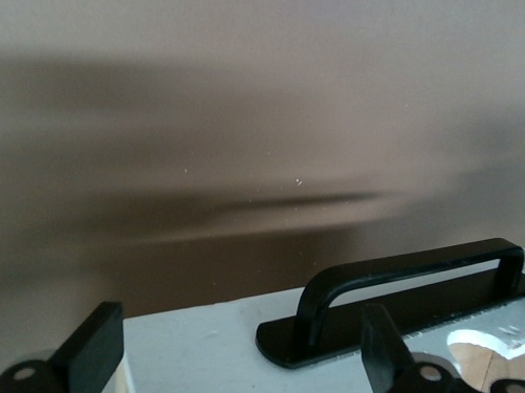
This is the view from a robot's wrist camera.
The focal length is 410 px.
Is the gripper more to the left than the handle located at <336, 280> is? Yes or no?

Yes.

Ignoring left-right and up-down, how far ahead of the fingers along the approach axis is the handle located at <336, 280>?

37 mm.

